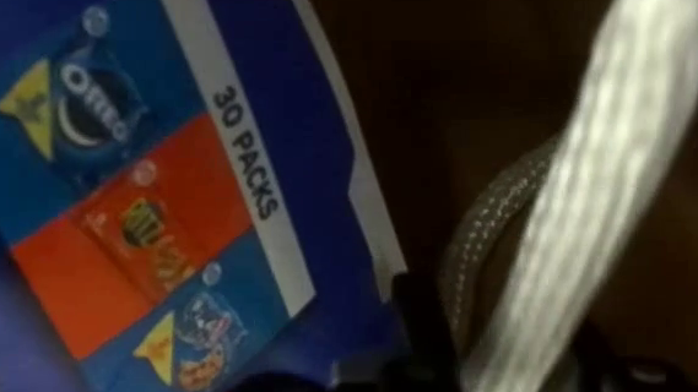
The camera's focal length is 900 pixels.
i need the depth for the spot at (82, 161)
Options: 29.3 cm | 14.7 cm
14.7 cm
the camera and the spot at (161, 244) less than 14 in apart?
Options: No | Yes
Yes
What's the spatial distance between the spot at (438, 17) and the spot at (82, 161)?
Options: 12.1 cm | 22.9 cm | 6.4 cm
22.9 cm
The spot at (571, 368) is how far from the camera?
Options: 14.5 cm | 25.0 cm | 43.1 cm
14.5 cm
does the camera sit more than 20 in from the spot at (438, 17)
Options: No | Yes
No
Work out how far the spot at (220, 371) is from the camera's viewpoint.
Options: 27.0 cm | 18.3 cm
18.3 cm
